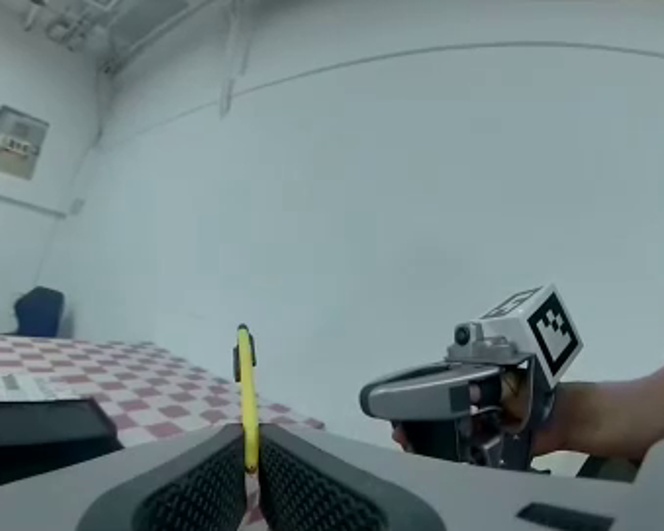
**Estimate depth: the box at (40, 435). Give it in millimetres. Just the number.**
278

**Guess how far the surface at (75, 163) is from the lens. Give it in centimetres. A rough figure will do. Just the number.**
198

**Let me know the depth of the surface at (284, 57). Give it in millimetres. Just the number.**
1324

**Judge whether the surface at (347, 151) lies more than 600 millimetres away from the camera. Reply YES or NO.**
YES

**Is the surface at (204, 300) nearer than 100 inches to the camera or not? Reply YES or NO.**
YES

